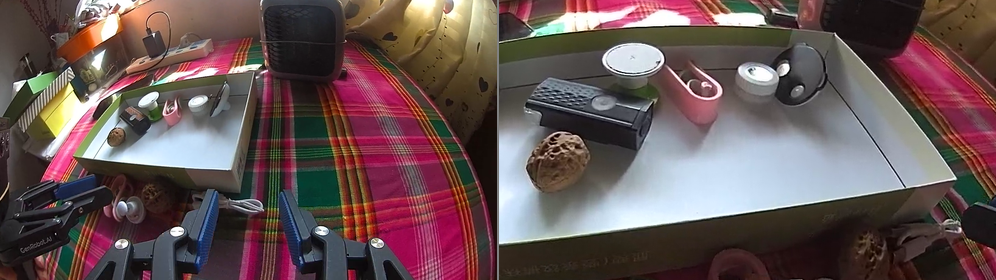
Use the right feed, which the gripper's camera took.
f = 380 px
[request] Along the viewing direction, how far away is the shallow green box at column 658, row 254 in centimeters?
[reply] Roughly 13.8cm.
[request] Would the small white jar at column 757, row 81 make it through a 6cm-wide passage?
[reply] Yes.
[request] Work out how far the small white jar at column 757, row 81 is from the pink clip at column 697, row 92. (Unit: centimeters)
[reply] About 3.6cm apart.
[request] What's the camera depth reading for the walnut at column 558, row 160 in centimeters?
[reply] 15.1cm from the camera.
